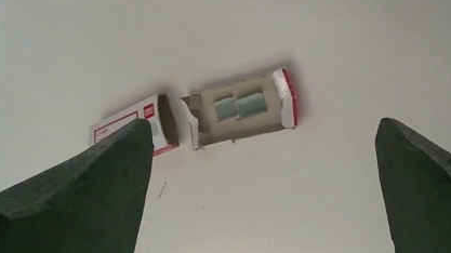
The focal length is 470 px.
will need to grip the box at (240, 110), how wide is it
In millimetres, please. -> 36 millimetres
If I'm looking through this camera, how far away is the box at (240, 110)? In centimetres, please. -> 30.3 centimetres
